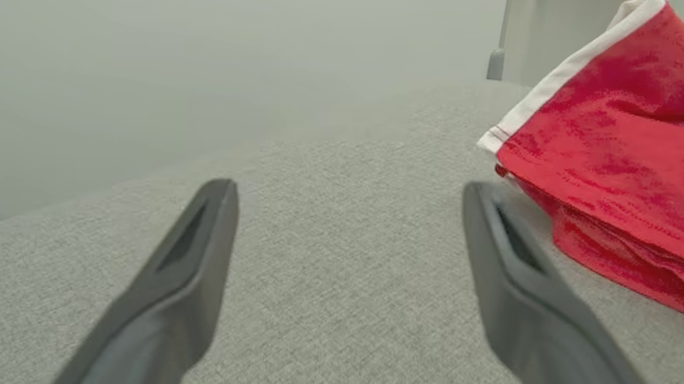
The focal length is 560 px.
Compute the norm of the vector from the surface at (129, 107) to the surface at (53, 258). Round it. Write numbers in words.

thirty-nine centimetres

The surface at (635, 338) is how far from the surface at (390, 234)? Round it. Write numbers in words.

twelve centimetres

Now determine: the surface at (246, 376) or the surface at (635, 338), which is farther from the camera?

the surface at (635, 338)

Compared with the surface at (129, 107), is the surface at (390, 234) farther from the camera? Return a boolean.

false

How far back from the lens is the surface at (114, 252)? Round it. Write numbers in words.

twenty-eight centimetres

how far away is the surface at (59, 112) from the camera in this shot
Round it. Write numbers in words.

fifty-eight centimetres

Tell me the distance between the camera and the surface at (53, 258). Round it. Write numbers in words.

twenty-eight centimetres

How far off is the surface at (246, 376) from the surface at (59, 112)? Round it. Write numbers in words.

forty-eight centimetres

